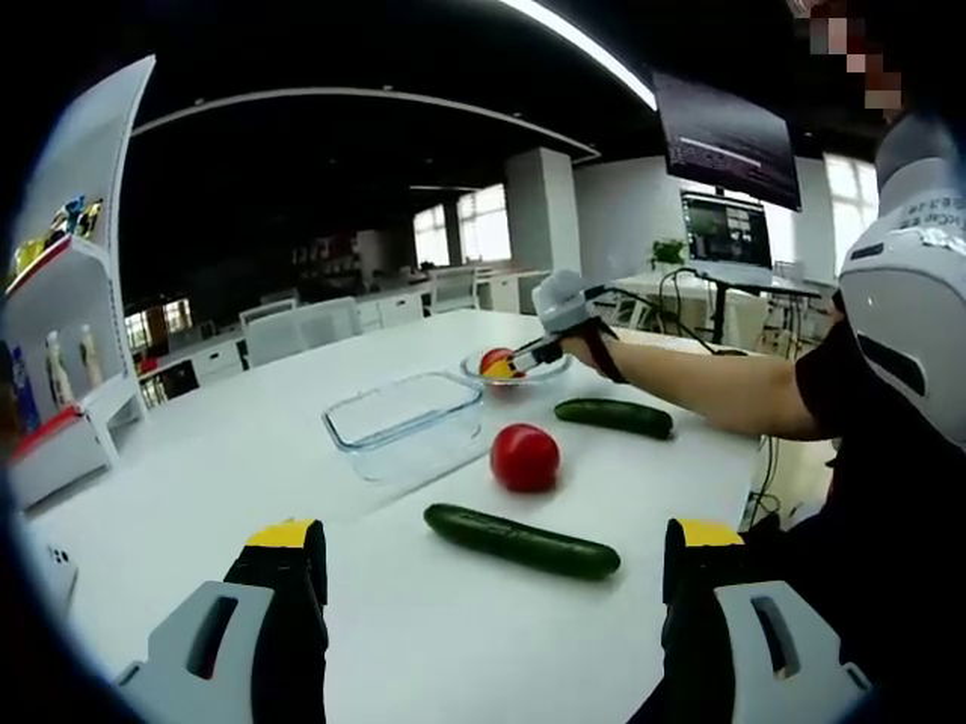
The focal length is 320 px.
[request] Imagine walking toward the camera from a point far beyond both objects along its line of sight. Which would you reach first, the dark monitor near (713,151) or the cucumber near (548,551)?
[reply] The dark monitor
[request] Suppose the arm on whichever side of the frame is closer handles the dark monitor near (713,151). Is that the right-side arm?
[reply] Yes
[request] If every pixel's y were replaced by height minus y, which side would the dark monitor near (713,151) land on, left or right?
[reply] Right
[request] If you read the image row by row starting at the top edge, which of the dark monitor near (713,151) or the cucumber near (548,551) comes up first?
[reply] The dark monitor
